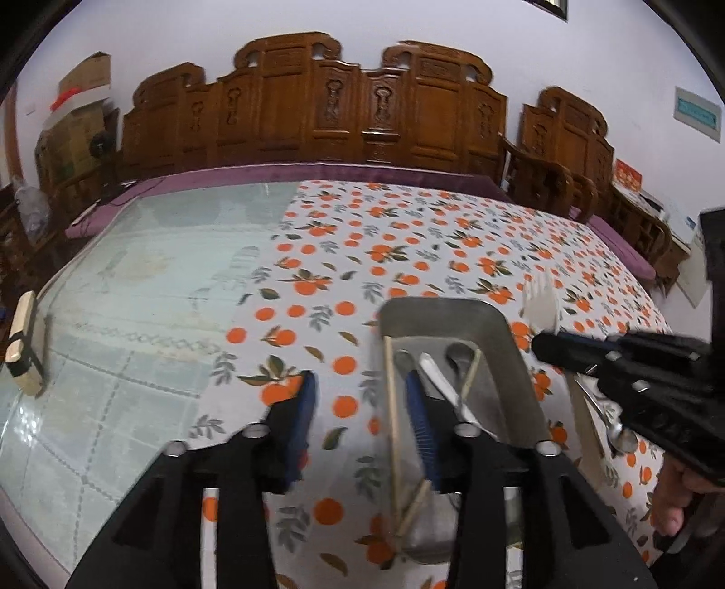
Is the separation between the spot at [420, 249] and the camera under 97 centimeters? (yes/no)
=> yes
Is the separation between the spot at [177, 396] and the camera under 13 centimeters? (yes/no)
=> no
Is the separation between the spot at [340, 458] and the camera under 9.9 centimeters? (yes/no)
=> no
Is the separation between the spot at [543, 176] and the camera under 40 centimeters? (yes/no)
=> no
Is the separation between the spot at [488, 144] and the camera under 300 centimeters? (yes/no)
=> yes
Is the separation between the spot at [426, 214] and the camera under 100 centimeters? (yes/no)
=> yes
Quick one: depth of the spot at [453, 319] in centimeters? Roughly is fine. Number only.
=> 26
